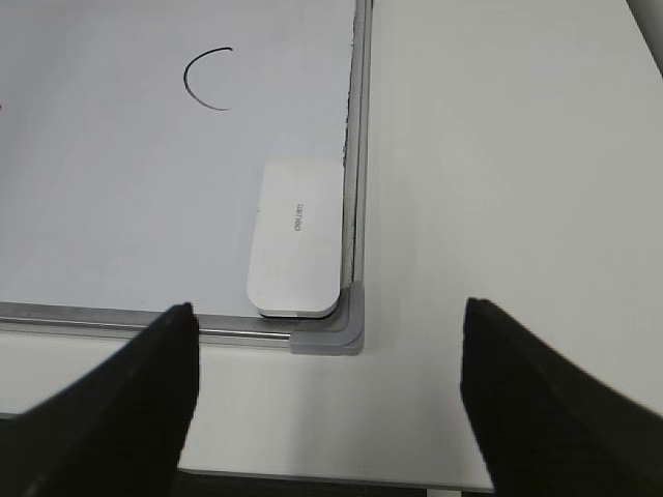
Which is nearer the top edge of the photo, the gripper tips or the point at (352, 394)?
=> The gripper tips.
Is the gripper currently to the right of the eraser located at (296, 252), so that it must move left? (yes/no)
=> Yes.
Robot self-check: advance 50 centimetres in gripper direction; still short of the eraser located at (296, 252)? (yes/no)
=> No.
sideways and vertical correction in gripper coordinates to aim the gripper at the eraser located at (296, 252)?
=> Left by 1.8 centimetres, down by 8.3 centimetres.
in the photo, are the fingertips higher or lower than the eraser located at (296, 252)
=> Lower.
